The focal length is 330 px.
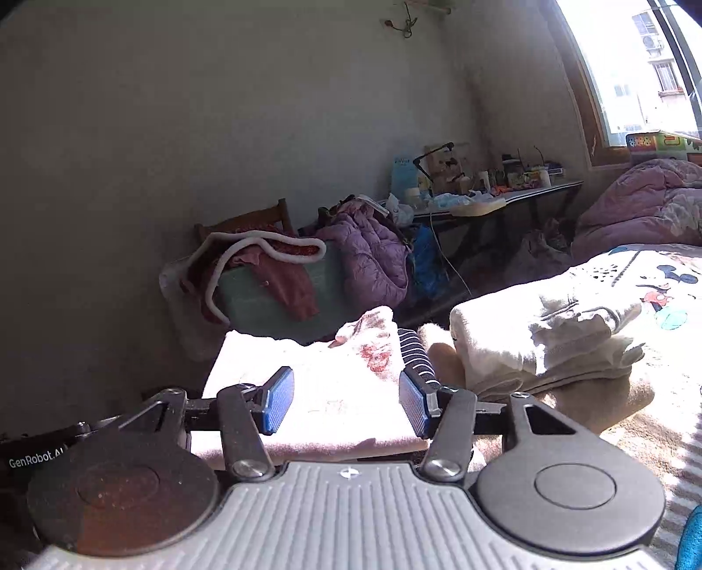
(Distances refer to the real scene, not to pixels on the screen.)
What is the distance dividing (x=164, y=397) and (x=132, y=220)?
4.348 ft

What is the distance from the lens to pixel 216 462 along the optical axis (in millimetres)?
165

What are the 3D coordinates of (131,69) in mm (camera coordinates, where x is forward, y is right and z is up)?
(940, -952, 1002)

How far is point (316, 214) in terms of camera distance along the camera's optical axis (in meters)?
1.39

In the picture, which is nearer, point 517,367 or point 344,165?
point 517,367

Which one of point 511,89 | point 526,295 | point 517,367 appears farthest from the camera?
point 511,89

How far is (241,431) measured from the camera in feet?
0.23

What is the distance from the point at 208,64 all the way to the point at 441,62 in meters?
1.35

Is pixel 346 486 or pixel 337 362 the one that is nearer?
pixel 346 486

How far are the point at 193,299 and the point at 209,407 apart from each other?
105.6 cm

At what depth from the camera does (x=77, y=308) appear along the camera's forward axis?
1.01m

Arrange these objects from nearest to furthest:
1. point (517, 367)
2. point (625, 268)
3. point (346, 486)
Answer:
point (346, 486) → point (517, 367) → point (625, 268)

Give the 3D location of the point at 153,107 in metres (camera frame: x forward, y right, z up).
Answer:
(1.031, -0.815, 0.800)

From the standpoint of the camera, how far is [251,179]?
1264 mm

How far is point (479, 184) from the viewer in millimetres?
1538

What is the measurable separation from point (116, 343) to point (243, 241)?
2.715ft

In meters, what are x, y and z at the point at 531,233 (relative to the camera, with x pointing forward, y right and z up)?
(1.466, 0.943, 0.327)

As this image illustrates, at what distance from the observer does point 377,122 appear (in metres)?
1.46

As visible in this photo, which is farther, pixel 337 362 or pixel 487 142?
pixel 487 142

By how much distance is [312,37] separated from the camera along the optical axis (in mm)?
1252

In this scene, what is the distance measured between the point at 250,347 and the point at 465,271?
1275 millimetres

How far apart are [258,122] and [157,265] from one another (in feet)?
2.40

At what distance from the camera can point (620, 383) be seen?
233 mm
